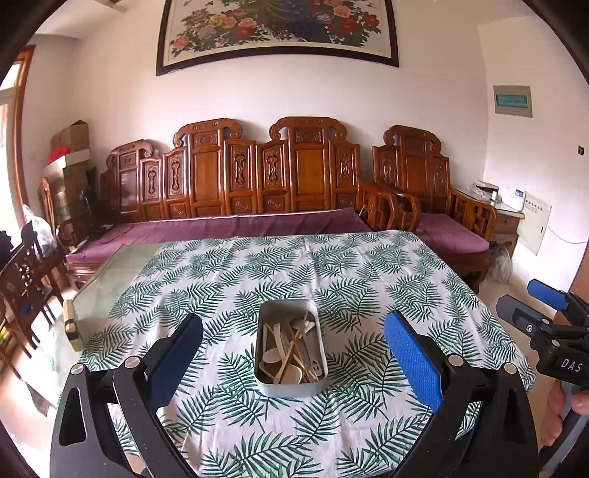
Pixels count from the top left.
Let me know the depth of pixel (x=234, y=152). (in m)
1.39 metres
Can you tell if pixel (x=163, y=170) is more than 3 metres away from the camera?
no
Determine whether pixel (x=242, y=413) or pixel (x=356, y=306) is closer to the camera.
pixel (x=242, y=413)
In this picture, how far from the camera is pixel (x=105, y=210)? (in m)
1.41 metres
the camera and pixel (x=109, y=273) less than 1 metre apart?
yes
